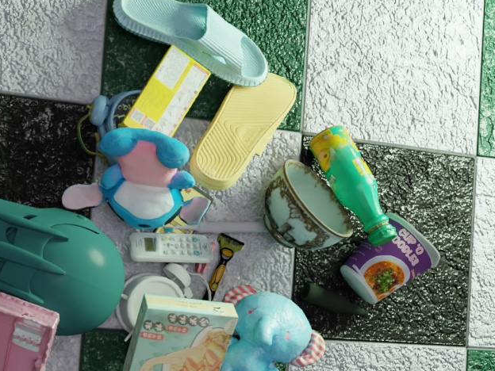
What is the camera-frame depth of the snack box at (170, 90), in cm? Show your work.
Opposite edges: (179, 48), (130, 127)
Physical span across the line of sight ≈ 14.3 cm
Span in the image = √((179 - 130)² + (127 - 48)²) = 93 px
Focal length ≈ 730 px
Depth = focal length × physical span / span in the image = 730 × 14.3 / 93 = 112.2 cm
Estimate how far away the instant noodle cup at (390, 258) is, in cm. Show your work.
Opposite edges: (357, 293), (419, 232)
Physical span across the line of sight ≈ 14.8 cm
Span in the image = √((419 - 357)² + (293 - 232)²) = 87 px
Depth = focal length × physical span / span in the image = 730 × 14.8 / 87 = 124.2 cm
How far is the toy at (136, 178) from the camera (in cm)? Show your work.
Opposite edges: (67, 188), (192, 187)
Physical span across the line of sight ≈ 18.8 cm
Span in the image = √((192 - 67)² + (188 - 187)²) = 125 px
Depth = focal length × physical span / span in the image = 730 × 18.8 / 125 = 109.8 cm
